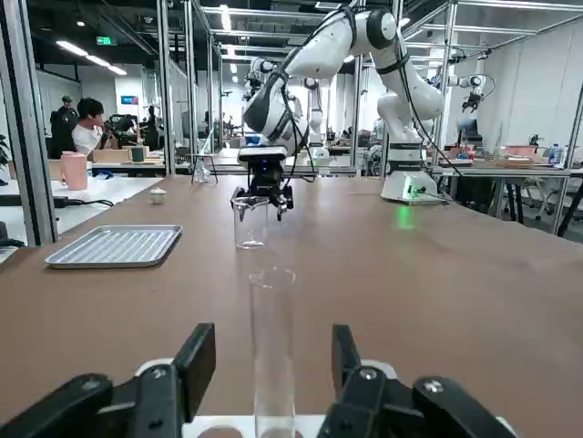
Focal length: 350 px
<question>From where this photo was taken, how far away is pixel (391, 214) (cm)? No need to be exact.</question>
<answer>106</answer>
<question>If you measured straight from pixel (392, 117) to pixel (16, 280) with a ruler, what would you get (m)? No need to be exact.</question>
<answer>1.15</answer>
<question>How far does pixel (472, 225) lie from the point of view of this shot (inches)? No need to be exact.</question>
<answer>38</answer>
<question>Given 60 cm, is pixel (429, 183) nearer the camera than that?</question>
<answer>no</answer>
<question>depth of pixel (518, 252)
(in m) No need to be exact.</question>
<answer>0.75</answer>
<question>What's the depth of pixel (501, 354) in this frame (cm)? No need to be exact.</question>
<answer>39</answer>
